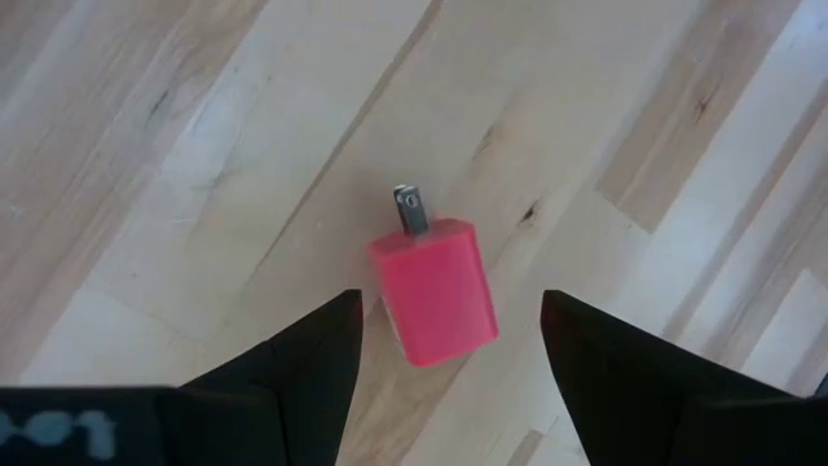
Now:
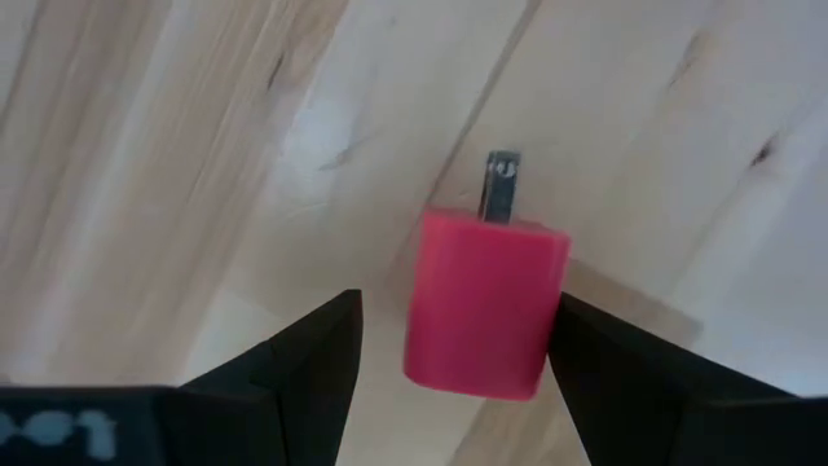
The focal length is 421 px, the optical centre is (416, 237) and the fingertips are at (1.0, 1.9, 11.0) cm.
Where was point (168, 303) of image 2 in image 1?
[22, 299]
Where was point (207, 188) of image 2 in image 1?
[79, 196]
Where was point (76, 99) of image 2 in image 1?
out of view
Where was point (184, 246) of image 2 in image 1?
[47, 247]
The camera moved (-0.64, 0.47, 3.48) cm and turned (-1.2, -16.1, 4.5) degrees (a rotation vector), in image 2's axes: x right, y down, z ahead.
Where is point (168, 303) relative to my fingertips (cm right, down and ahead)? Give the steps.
In image 1: (22, 299)
Lens distortion: small
Without the rotation = (22, 299) rotated by (1.2, 16.1, -4.5) degrees = (206, 301)
Disparity in x = 206 - 168 = 38 px
Pixels from centre = 206 - 416 = -210 px
Depth = (focal length × move right - pixels from centre × move ahead) / disparity = (421 × (-0.64) - (-210) × 3.48) / 38 = (-269.44 - (-730.8)) / 38 = 461.36 / 38 = 12.1 cm
Right of the camera = (x - centre x) × depth / focal length = (168 - 416) × 12.1 / 421 = -7.1 cm
Down from the camera = (y - centre y) × depth / focal length = (303 - 237) × 12.1 / 421 = 1.9 cm
From the fingertips = (right, down, depth) - fingertips = (-7.1, 1.9, 12.1) - (1.0, 1.9, 11.0) = (-8.1, 0.0, 1.1) cm
If I closed now, would that point be between the fingertips? no
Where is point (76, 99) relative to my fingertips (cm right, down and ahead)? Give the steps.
In image 1: out of view, so can't triangulate
Depth by eye ≈ 11.9 cm
Right of the camera ≈ -9.8 cm
Down from the camera ≈ -4.0 cm
From the fingertips = (right, down, depth) - fingertips = (-9.8, -4.0, 11.9) - (1.0, 1.9, 11.0) = (-10.8, -5.9, 0.9) cm
If I closed now, would that point be between the fingertips? no
